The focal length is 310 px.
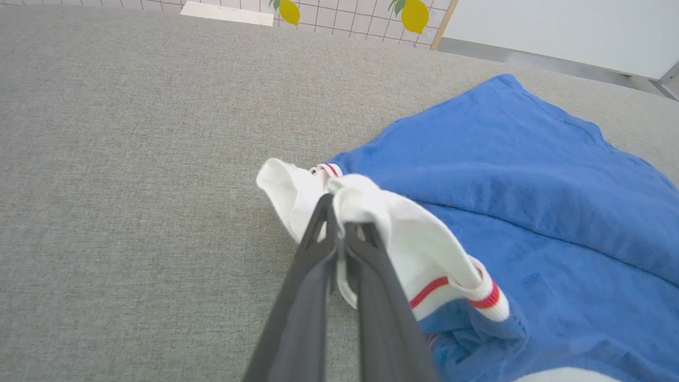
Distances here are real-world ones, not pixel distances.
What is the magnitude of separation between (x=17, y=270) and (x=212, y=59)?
8.31 inches

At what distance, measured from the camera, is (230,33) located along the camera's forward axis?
0.307 meters

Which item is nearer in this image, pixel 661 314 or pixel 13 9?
pixel 661 314

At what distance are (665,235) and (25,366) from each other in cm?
38.8

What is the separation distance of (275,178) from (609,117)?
0.434 metres

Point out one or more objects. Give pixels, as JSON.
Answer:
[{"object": "white sleeve", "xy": [381, 223]}]

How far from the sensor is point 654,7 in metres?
1.009

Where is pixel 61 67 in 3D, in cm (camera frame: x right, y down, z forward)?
(-22.9, -10.2, 22.9)

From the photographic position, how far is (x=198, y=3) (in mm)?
730

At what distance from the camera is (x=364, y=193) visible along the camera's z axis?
0.094 meters

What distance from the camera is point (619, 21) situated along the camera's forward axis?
104.7 cm

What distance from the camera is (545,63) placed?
117.2 cm

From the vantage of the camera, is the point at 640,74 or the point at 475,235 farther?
the point at 640,74

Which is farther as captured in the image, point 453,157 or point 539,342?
point 453,157

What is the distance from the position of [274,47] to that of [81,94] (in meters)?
0.175

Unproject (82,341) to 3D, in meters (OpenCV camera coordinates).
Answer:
(-0.120, 0.071, 0.135)

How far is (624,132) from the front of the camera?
35.1 centimetres

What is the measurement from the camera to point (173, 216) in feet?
0.574
